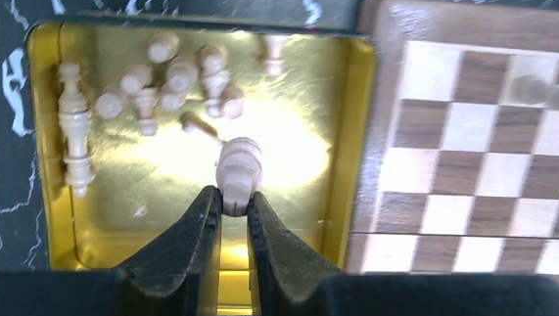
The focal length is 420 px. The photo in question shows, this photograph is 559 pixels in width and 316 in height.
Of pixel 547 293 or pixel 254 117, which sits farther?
pixel 254 117

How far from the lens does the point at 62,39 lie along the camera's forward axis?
22.9 centimetres

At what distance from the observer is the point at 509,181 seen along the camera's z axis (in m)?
0.28

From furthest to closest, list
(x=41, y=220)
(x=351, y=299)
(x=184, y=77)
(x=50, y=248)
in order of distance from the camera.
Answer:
(x=41, y=220)
(x=50, y=248)
(x=184, y=77)
(x=351, y=299)

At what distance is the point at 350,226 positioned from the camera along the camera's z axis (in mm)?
274

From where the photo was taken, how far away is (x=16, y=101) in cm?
23.9

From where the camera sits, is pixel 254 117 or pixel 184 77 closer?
pixel 184 77

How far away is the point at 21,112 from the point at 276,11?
0.544 feet

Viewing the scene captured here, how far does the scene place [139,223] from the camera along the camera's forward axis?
275 mm

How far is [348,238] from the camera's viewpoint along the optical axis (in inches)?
10.48

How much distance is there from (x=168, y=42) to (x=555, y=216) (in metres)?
0.27

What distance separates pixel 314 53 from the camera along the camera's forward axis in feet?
0.83

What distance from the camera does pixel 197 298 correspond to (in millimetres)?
62

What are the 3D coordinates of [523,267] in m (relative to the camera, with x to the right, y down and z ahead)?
(0.167, 0.075, 0.308)

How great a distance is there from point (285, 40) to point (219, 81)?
43 mm

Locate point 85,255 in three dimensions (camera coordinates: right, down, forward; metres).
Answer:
(-0.130, 0.066, 0.274)

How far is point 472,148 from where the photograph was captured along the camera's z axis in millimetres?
269

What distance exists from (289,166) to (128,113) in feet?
0.35

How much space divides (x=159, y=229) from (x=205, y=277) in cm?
21.5

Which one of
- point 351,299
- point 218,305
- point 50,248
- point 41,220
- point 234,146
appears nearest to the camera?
point 351,299

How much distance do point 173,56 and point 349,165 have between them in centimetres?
11.9

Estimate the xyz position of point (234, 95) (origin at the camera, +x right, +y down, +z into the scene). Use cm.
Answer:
(-2.6, -3.5, 23.5)

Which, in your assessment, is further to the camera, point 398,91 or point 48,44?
point 398,91
